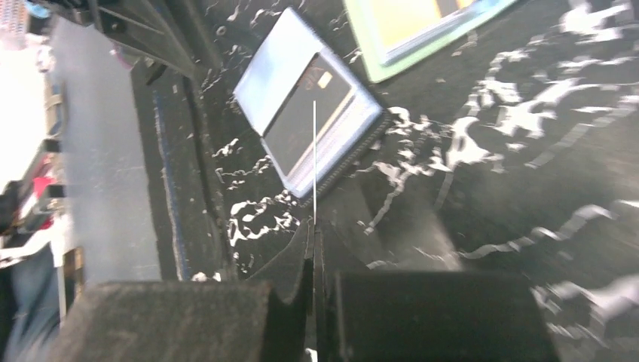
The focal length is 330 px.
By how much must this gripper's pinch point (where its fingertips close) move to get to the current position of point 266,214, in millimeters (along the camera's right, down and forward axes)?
(-48, 9, 153)

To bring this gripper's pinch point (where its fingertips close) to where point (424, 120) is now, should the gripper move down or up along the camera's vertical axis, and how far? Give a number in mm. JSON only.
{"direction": "up", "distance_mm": 61}

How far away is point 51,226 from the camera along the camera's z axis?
819 millimetres

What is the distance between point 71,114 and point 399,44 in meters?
0.749

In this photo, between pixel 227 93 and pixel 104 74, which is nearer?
pixel 227 93

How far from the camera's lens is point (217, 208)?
35.4 centimetres

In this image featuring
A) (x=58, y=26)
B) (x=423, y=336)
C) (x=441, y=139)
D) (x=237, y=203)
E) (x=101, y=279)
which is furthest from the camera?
(x=58, y=26)

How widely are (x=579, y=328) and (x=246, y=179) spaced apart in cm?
26.9

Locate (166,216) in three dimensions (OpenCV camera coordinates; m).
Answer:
(-0.197, 0.041, 0.415)

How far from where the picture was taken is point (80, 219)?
24.99 inches

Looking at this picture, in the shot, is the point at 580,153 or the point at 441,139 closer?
the point at 580,153

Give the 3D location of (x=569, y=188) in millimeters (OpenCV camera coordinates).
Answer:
(126, 2, 164)

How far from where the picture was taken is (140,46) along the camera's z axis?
24.9 cm

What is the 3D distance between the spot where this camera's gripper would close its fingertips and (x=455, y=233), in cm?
9.8

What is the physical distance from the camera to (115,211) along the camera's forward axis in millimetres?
522

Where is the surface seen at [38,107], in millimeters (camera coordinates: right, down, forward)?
(-708, -193, 810)

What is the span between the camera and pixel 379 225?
0.230 m

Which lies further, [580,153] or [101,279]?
[101,279]

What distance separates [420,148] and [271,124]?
0.126 metres

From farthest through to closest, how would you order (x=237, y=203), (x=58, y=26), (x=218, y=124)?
(x=58, y=26) > (x=218, y=124) > (x=237, y=203)

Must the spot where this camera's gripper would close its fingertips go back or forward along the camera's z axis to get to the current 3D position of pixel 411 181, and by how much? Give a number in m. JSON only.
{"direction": "forward", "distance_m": 0.067}

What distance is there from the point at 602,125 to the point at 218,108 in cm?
32.1

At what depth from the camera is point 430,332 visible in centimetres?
3.0

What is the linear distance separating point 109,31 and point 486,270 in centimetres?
31.0

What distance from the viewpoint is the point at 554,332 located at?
0.166 m

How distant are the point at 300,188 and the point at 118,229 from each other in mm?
402

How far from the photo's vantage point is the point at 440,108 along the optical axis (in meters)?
0.205
